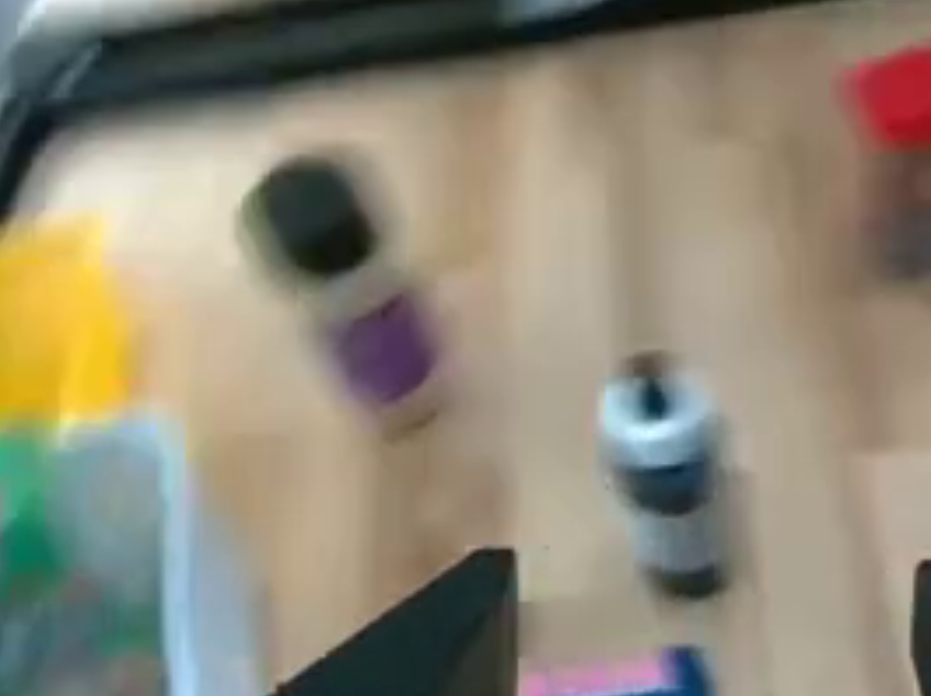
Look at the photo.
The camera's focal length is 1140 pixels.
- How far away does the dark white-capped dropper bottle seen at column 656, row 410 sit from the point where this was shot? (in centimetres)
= 33.0
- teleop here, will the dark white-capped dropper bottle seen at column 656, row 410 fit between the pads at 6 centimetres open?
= yes
